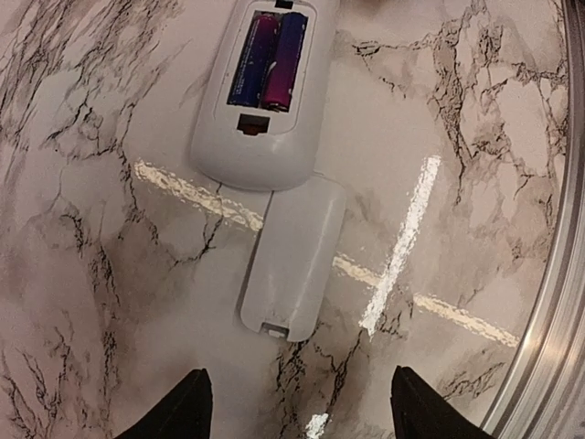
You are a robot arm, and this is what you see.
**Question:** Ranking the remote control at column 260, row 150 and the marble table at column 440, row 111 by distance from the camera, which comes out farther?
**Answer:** The marble table is the farther one.

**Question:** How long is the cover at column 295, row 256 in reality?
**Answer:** Roughly 0.061 meters.

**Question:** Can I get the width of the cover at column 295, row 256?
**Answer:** Around 0.028 meters, I'd say.

